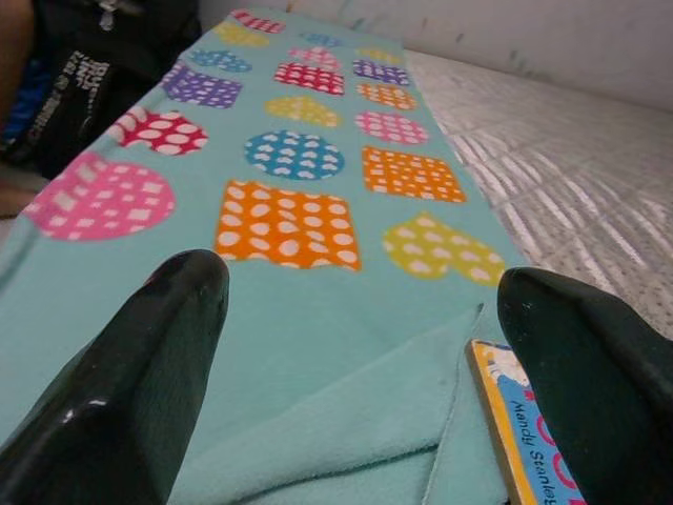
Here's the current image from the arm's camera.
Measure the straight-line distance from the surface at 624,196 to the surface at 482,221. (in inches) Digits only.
13.5
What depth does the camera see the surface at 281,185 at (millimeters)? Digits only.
482
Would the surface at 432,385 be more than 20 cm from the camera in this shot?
yes
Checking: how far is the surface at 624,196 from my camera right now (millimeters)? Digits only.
689
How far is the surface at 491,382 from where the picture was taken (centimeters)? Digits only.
29.3
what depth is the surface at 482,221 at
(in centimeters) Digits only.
51.1
